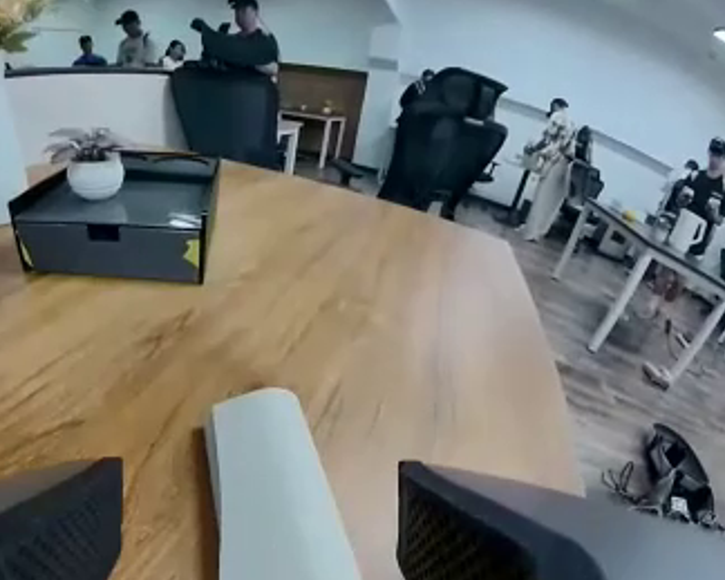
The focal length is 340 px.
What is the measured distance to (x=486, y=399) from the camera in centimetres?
30.0

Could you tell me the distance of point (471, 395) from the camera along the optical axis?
0.298m

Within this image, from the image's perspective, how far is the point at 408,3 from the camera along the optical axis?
387.7cm

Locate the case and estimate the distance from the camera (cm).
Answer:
(289, 558), 12.5 cm

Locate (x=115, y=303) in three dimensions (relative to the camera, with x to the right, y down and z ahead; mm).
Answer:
(-218, 11, 248)

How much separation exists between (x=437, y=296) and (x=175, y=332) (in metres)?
0.307

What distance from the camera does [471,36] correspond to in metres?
3.963

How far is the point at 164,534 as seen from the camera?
127mm

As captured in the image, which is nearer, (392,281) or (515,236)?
(392,281)

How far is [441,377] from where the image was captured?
0.307 meters

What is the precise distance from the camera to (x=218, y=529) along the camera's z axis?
0.141 metres

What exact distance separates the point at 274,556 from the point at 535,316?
45.0cm

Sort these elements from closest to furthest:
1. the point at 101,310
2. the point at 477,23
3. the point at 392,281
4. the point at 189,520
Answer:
the point at 189,520 → the point at 101,310 → the point at 392,281 → the point at 477,23

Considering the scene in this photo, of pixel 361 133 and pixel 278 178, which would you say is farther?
pixel 361 133

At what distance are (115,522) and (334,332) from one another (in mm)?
255

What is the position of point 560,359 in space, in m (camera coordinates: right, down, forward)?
(1.170, 0.385, 1.969)

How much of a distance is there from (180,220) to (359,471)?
264 millimetres

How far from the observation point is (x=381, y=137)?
187.61 inches
